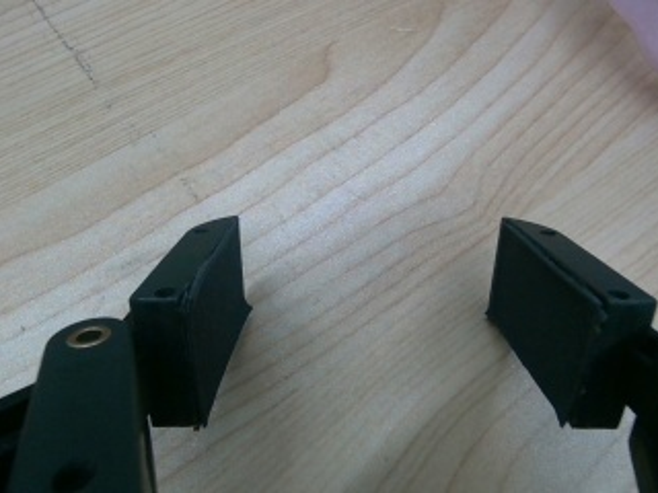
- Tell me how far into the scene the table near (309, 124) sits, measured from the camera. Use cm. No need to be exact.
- 14 cm
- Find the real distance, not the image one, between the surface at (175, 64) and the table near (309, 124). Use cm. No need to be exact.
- 5 cm
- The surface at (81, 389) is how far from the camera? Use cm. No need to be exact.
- 6 cm
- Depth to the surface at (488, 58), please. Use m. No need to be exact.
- 0.15 m
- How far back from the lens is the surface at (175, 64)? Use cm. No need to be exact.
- 15 cm
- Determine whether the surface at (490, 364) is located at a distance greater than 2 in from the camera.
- yep
